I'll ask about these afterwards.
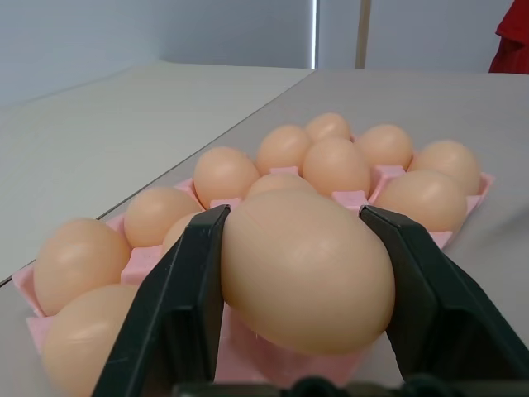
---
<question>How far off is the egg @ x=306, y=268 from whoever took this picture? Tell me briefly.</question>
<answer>Roughly 0.070 metres from the viewpoint.</answer>
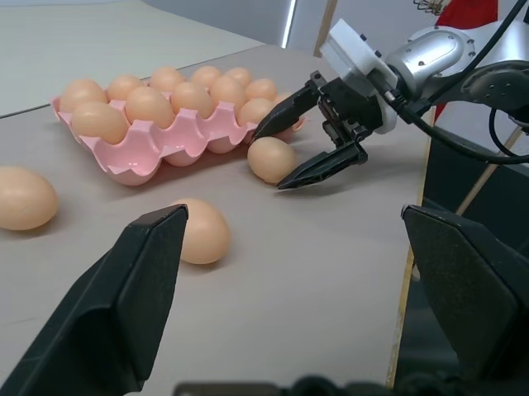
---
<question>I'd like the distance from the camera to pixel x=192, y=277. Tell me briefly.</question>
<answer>It's about 0.204 metres away.</answer>
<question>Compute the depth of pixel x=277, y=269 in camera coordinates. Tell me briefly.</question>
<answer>About 0.222 metres from the camera.</answer>
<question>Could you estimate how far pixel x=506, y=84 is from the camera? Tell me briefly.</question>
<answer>The camera is 0.264 metres from pixel x=506, y=84.</answer>
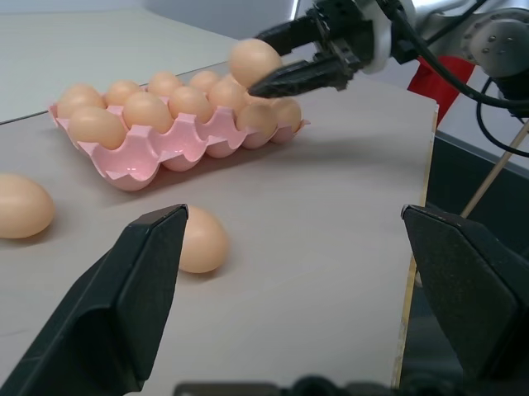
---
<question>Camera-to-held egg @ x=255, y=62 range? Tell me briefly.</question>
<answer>Depth: 0.270 metres.</answer>
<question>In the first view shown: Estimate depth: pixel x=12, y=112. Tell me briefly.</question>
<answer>Pixel x=12, y=112 sits about 0.474 metres away.</answer>
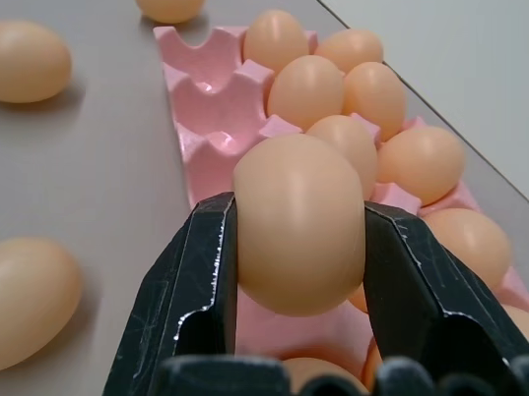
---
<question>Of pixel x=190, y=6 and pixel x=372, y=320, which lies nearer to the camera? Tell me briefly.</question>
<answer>Pixel x=372, y=320 is closer.</answer>
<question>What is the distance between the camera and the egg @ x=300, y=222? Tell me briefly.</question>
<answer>The camera is 0.085 metres from the egg @ x=300, y=222.</answer>
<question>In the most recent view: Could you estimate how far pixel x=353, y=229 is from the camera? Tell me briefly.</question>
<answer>Depth: 0.088 metres.</answer>
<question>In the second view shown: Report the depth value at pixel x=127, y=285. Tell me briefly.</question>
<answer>Maybe 0.062 metres.</answer>
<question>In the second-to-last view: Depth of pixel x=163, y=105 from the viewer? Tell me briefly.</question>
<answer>It's roughly 0.295 metres from the lens.</answer>
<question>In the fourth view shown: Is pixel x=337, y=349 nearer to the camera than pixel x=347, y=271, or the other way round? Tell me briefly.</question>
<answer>It's pixel x=347, y=271.</answer>
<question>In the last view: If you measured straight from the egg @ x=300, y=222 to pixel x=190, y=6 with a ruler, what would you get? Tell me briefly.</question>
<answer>About 0.229 metres, straight-line.</answer>
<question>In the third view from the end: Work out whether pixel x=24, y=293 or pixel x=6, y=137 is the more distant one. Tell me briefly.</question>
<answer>Pixel x=6, y=137 is further away.</answer>
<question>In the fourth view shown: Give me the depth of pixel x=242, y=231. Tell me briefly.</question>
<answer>Somewhere near 0.089 metres.</answer>
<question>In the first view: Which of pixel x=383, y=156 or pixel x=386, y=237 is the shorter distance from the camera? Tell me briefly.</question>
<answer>Should be pixel x=386, y=237.</answer>
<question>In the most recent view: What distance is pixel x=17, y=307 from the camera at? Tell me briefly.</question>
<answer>Estimated at 0.121 metres.</answer>
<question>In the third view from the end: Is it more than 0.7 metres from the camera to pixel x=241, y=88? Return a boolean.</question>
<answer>False</answer>
